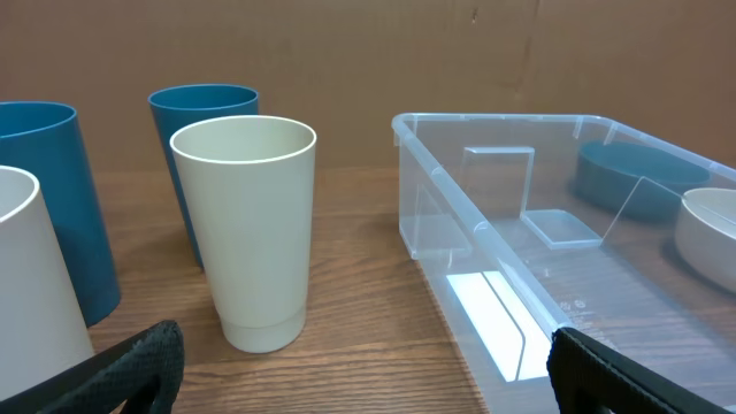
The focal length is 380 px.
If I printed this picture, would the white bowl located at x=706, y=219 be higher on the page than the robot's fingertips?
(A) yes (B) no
A
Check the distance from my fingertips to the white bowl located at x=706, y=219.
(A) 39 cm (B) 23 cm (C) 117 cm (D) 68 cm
A
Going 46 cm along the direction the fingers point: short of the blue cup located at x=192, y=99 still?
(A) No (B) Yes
A
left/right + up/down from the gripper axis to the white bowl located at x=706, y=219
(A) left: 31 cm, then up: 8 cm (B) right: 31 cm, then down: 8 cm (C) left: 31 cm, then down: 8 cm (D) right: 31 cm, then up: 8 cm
B
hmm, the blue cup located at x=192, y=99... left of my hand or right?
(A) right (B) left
B
